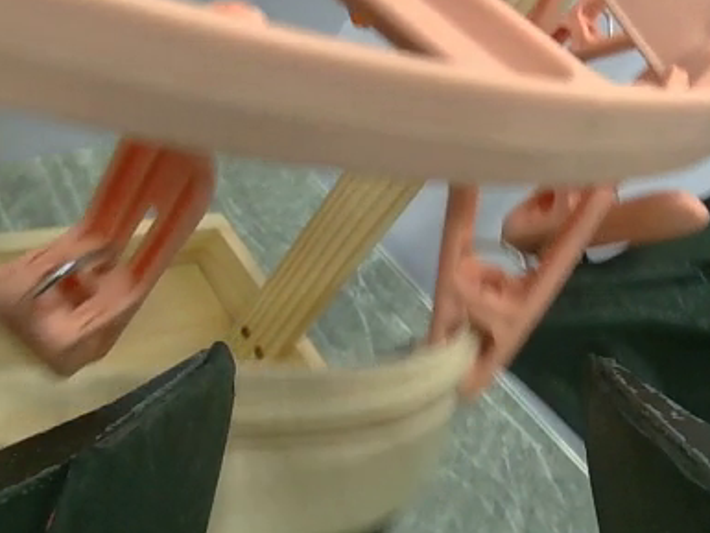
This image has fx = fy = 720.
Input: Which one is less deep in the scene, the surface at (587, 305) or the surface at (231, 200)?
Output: the surface at (587, 305)
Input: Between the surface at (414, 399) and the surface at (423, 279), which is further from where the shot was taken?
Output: the surface at (423, 279)
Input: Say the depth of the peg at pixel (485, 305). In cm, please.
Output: 15.3 cm
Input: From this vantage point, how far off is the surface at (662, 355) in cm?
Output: 18.4 cm
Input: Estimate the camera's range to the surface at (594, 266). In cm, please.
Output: 17.8 cm
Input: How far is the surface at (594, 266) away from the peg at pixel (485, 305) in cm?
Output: 4.1 cm
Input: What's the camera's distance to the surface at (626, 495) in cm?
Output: 11.0 cm
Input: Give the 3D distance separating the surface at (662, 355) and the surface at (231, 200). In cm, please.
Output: 60.3 cm
